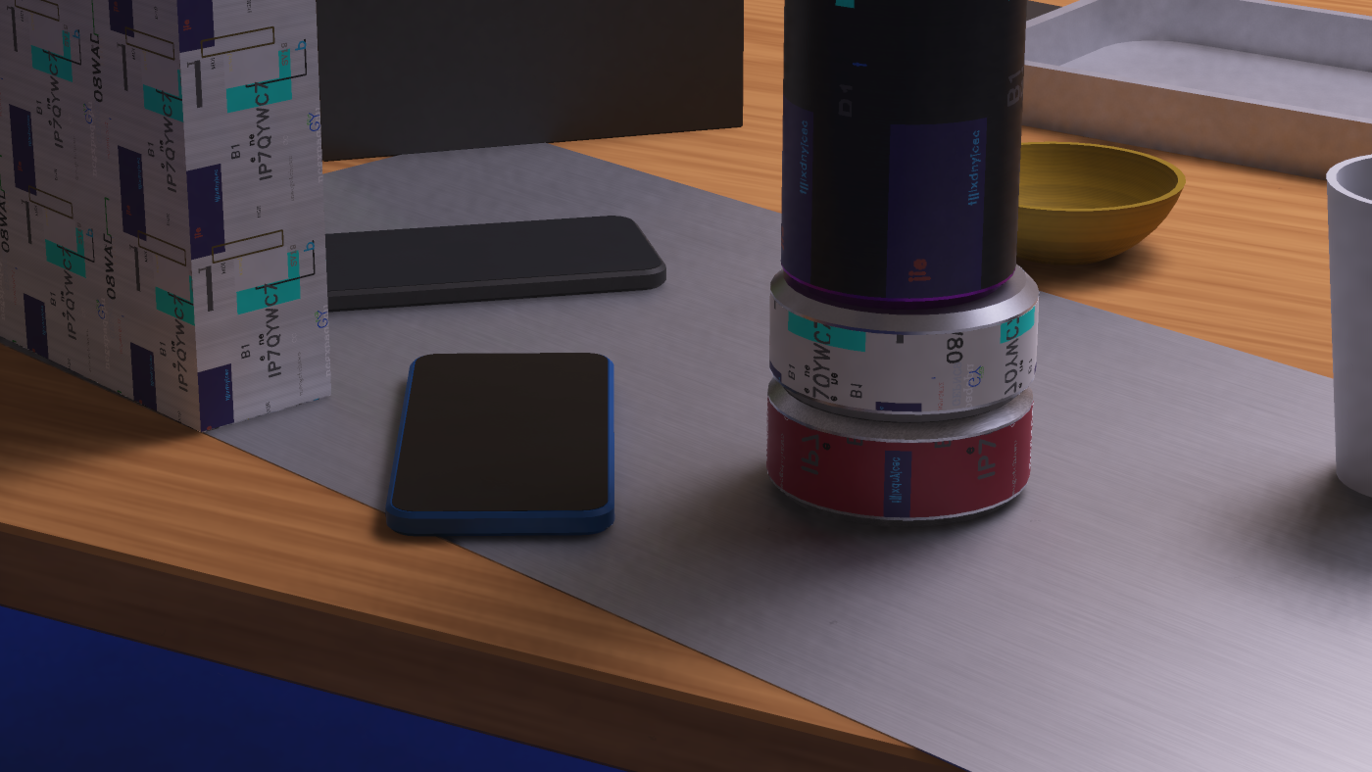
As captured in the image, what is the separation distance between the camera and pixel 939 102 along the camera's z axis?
0.933 m

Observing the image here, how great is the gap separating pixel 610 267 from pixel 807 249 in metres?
0.239

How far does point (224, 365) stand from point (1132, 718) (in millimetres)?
353

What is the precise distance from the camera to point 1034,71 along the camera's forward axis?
1.404 m

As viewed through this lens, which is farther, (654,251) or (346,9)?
(346,9)

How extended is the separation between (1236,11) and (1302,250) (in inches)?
12.21

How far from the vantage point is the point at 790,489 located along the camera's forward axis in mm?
990

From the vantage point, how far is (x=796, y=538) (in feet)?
3.183

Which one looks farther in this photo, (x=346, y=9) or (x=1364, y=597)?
(x=346, y=9)

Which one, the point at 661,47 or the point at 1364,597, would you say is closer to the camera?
the point at 1364,597

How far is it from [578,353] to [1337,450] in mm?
266

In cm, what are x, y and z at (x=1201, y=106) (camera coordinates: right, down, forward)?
(22.4, -12.2, 135.9)

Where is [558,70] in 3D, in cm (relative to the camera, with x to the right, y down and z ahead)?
(-5.6, -13.9, 137.5)

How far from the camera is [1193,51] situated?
1530 mm

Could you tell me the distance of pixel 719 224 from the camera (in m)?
1.273

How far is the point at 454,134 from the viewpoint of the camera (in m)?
1.371

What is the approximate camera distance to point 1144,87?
1.373m

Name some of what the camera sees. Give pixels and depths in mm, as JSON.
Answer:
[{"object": "phone", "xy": [505, 446], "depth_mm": 1020}]
